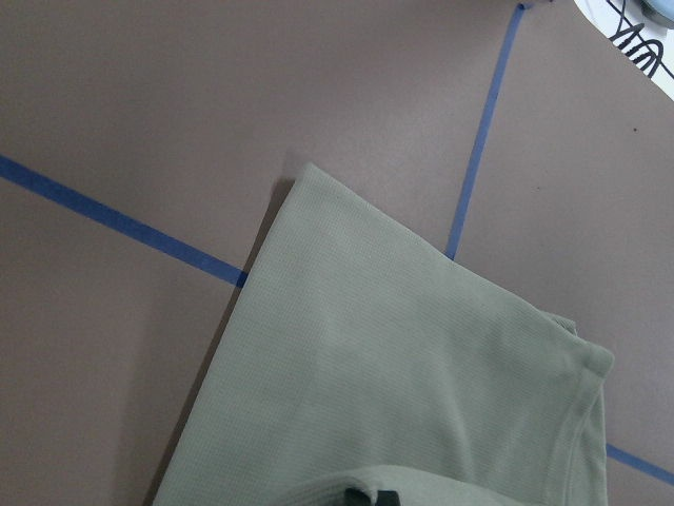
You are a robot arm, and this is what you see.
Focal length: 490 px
From the lens, the spot at pixel (233, 475) is about 10.9 inches away.
The vector from the spot at pixel (297, 402) to the spot at pixel (120, 47) has a length of 9.2 inches.
How much farther the spot at pixel (434, 188) is than the spot at pixel (297, 402) from the camera: 3.2 inches.
From the camera's viewpoint, the farther of the spot at pixel (355, 221) and the spot at pixel (120, 47) is the spot at pixel (355, 221).
Taking depth into account, the spot at pixel (41, 343) and the spot at pixel (355, 221) are 7.8 inches apart.
The spot at pixel (41, 343) is at a depth of 9.6 inches.
From the viewpoint of this photo, the spot at pixel (65, 106) is 10.5 inches away.
